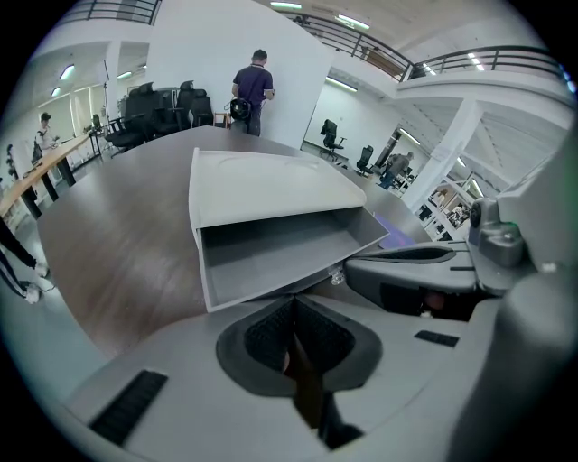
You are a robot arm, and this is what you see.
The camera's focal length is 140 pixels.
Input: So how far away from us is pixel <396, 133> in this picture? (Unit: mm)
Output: 3841 millimetres
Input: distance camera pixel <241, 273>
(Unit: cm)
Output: 13.7 centimetres
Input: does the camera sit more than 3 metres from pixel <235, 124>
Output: no
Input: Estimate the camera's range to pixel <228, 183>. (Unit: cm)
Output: 12.9 centimetres
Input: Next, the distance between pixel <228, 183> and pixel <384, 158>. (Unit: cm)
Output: 674.2 centimetres
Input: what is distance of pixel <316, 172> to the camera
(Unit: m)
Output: 0.223 metres
